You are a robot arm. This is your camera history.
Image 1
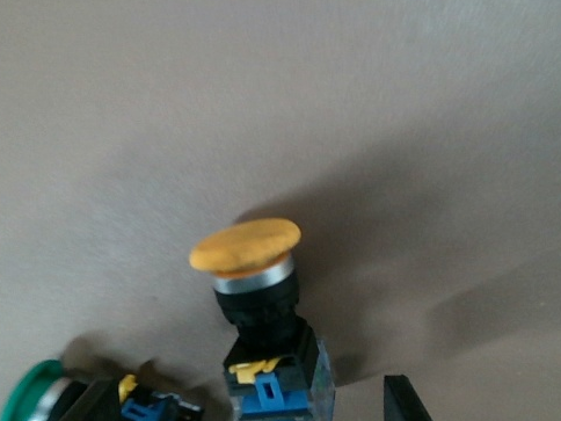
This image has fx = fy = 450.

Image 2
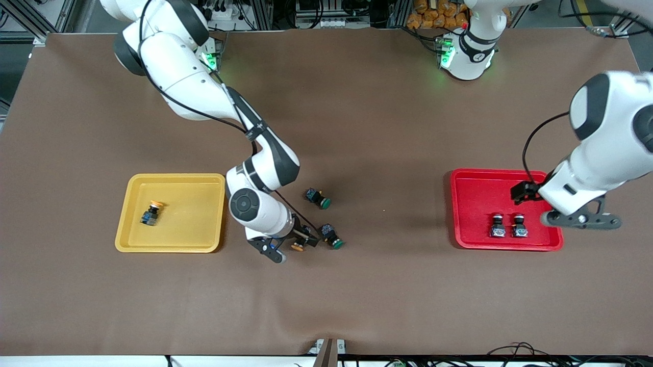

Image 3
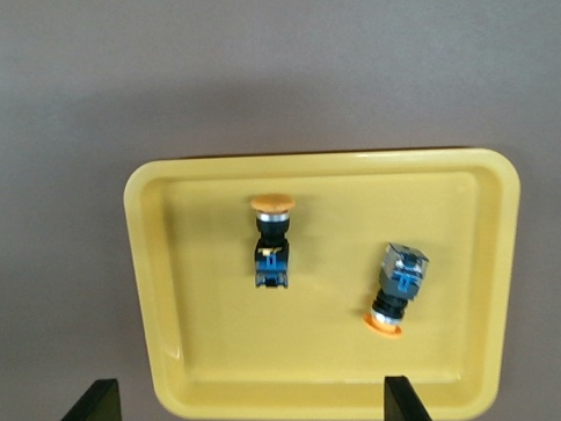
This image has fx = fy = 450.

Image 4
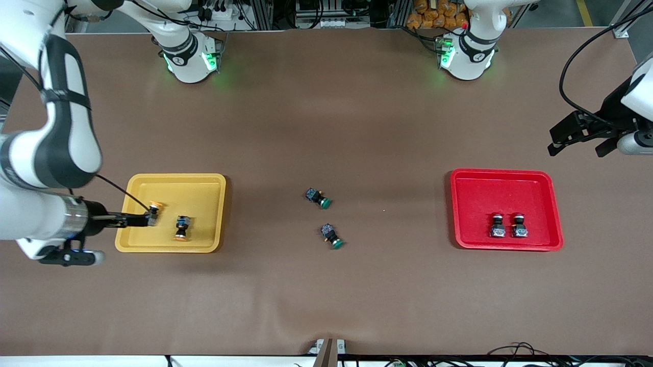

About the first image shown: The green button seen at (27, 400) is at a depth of 17.5 cm.
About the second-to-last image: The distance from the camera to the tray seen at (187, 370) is 46.8 cm.
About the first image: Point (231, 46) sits 15.4 cm from the camera.
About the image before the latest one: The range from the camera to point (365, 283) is 42.6 cm.
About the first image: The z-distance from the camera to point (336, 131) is 15.4 cm.
